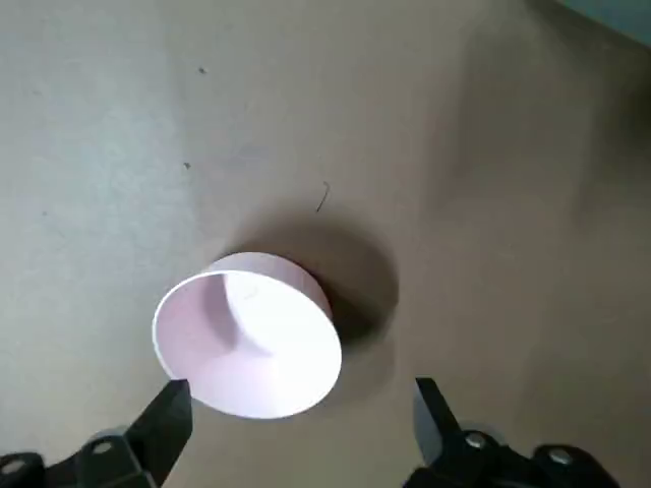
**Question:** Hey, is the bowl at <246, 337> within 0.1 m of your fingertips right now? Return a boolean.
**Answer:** false

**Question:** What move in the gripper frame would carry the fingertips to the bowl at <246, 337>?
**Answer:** left: 0.054 m; down: 0.033 m; forward: 0.145 m

